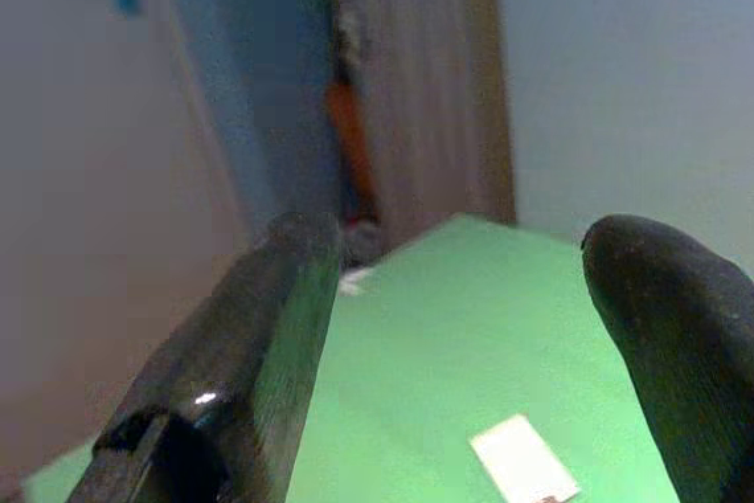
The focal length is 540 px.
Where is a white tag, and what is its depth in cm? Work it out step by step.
Position in the image: (519, 461)
Opposite edges: (497, 484), (550, 450)
Span in pixels = sqrt((550 - 497)^2 + (484 - 450)^2) = 63 px
Real span ≈ 5.1 cm
Distance = focal length * real span / span in pixels = 540 * 5.1 / 63 = 43.7 cm
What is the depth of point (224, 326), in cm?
6.5
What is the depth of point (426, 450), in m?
0.458
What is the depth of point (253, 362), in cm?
6.1
